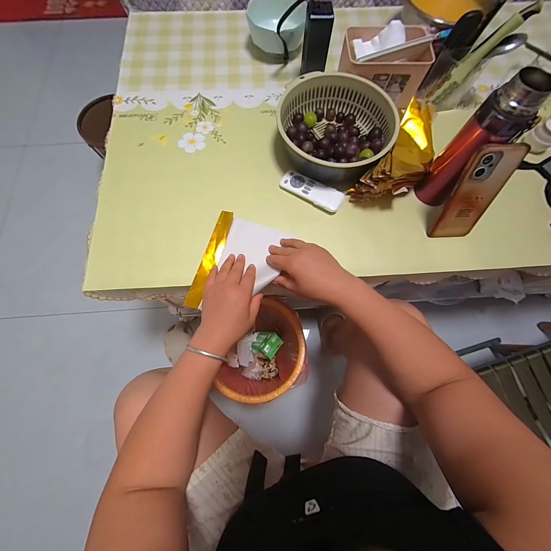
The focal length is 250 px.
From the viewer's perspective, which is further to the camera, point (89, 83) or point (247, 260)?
point (89, 83)

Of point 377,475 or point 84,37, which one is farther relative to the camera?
point 84,37

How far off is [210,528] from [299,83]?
2.507ft

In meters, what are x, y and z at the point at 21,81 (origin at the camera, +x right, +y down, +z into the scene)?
(-1.583, -1.210, 1.556)

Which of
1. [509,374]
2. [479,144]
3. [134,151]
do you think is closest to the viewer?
[479,144]

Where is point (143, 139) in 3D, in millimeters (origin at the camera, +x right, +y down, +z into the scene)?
(-286, -294, 541)

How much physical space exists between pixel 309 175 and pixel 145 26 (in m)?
0.630

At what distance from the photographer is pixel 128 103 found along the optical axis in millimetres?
573

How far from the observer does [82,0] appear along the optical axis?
1.545 m

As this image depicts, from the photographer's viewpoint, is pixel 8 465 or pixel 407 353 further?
pixel 8 465

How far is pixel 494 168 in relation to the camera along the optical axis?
1.211ft

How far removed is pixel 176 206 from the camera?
1.732 ft

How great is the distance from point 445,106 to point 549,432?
80.6 cm

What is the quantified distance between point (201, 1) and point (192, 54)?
594 mm

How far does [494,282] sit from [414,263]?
1.643 ft

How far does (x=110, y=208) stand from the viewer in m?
0.490

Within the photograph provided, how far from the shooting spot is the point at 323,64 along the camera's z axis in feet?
1.793

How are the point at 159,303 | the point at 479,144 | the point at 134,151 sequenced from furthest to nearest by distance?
the point at 159,303 > the point at 134,151 > the point at 479,144

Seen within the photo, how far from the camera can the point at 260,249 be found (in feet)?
1.527

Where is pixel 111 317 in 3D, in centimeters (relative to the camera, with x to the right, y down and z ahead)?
(-73.5, 18.9, 111.7)

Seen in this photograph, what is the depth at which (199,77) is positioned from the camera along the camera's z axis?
601 millimetres

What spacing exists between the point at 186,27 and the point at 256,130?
1.280ft

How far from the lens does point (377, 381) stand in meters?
0.422
